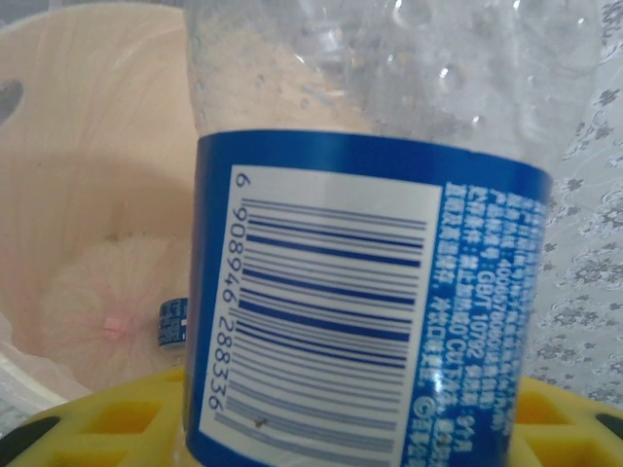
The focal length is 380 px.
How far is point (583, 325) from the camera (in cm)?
48.1
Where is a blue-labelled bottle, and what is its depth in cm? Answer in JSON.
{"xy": [399, 250], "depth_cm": 4.3}
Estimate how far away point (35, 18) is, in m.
0.19
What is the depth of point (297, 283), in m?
0.04
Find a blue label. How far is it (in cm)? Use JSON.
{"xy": [364, 265], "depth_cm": 4.3}
